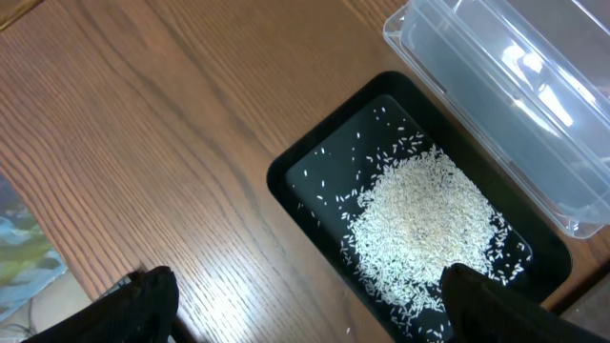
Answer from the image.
Question: how much distance between gripper fingers and the black tray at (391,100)
(Unit: centimetres) Number only.
Answer: 30

